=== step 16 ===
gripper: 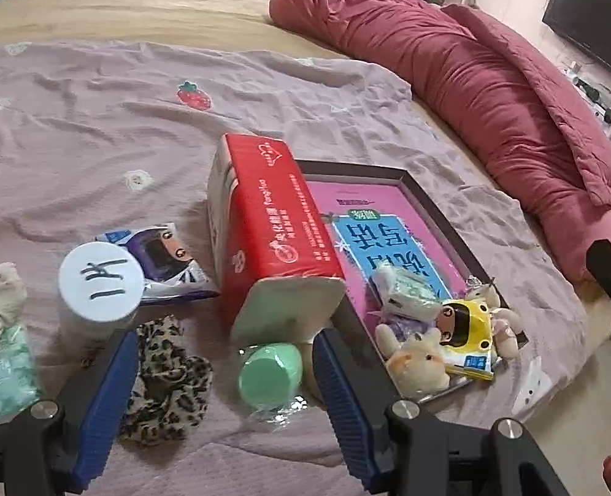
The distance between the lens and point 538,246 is 593 millimetres.
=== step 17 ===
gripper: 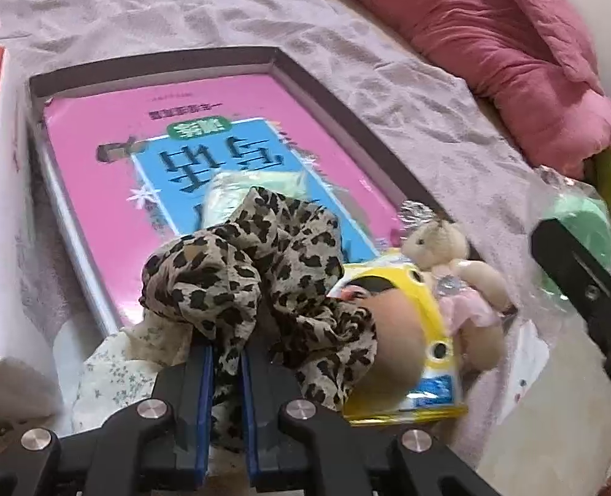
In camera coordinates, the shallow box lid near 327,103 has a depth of 302 millimetres.
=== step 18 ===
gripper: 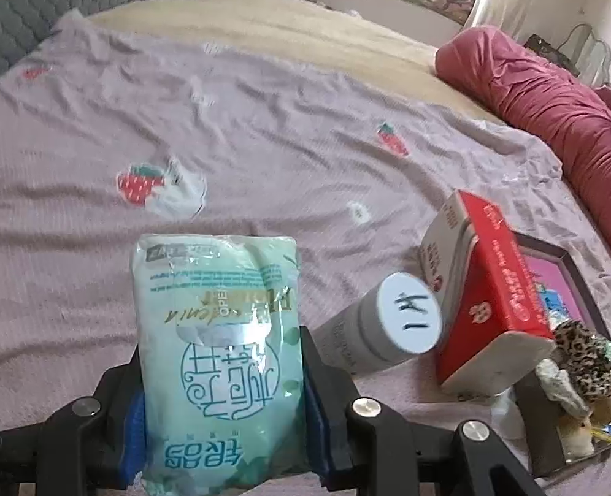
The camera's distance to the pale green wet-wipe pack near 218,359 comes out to 89 millimetres.
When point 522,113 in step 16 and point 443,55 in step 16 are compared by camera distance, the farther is point 443,55 in step 16.
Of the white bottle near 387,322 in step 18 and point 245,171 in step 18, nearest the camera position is the white bottle near 387,322 in step 18.
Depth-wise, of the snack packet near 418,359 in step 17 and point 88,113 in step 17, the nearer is the snack packet near 418,359 in step 17.
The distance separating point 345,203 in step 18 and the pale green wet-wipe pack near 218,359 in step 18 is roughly 354 millimetres.
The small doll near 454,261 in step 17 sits 224 millimetres from the camera.
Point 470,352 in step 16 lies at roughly 328 millimetres from the camera.
